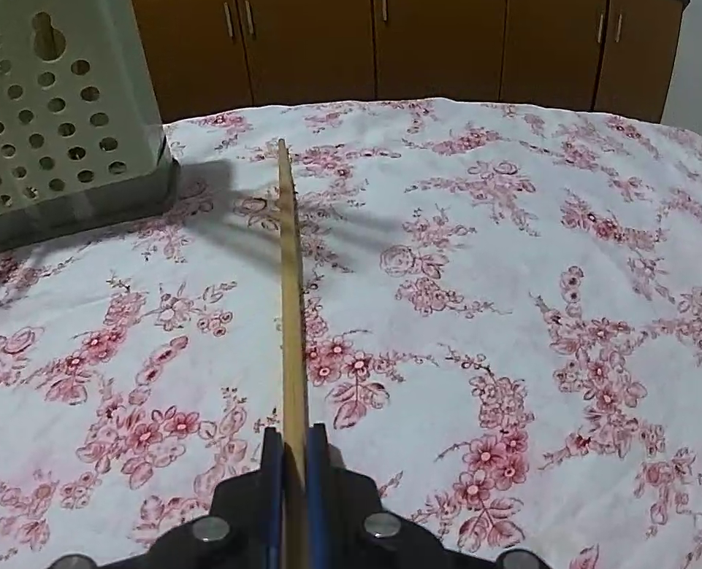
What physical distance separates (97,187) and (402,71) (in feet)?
4.192

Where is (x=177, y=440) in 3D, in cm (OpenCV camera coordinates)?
(-5.5, 5.0, 13.0)

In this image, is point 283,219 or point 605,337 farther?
point 283,219

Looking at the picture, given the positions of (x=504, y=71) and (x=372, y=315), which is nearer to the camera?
(x=372, y=315)

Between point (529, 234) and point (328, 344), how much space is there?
0.389 feet

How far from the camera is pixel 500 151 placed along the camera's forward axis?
0.271 m

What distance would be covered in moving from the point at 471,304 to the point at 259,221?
107 mm

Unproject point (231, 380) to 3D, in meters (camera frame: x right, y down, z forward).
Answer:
(-0.041, 0.033, 0.148)

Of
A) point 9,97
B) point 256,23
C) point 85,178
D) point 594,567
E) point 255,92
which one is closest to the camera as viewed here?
point 594,567

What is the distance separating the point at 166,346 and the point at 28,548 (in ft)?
0.300

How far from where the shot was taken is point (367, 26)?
3.860 feet

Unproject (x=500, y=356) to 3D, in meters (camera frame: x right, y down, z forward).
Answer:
(0.054, 0.025, 0.155)

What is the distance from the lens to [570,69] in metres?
1.287

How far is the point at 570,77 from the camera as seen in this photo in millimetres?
1308

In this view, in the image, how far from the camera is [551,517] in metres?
0.111

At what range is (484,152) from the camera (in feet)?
0.883

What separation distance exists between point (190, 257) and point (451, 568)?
17.1cm

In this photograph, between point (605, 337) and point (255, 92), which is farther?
point (255, 92)

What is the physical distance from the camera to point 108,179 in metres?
0.203

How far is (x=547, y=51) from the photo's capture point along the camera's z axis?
4.077 feet

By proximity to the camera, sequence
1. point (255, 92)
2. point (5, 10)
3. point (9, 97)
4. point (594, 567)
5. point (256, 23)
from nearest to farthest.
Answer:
point (594, 567) < point (5, 10) < point (9, 97) < point (256, 23) < point (255, 92)

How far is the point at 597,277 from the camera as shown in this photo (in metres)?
0.187

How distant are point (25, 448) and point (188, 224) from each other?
133 mm
